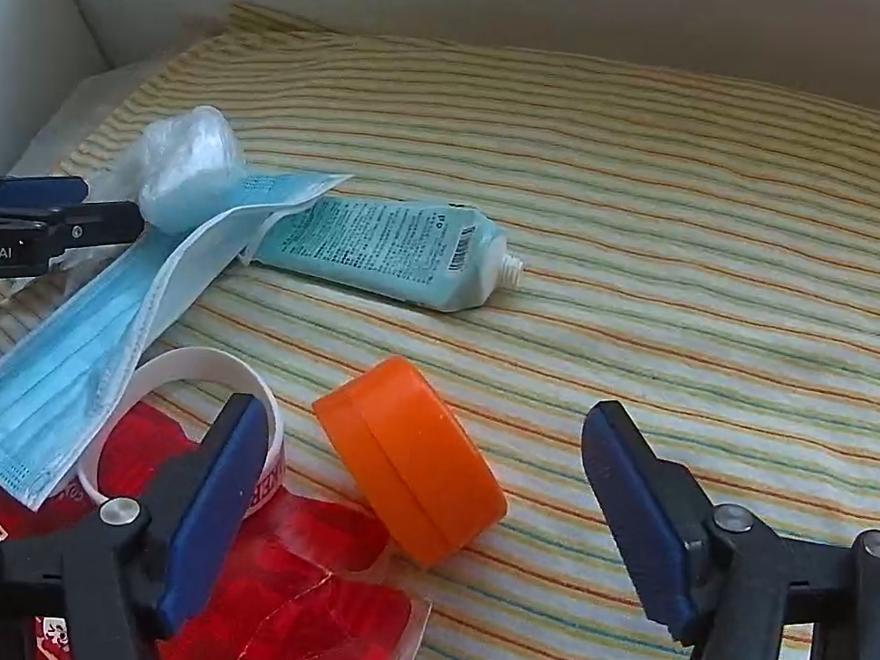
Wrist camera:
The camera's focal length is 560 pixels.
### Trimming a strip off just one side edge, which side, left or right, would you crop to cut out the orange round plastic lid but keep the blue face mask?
right

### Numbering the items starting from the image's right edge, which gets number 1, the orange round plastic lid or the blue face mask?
the orange round plastic lid

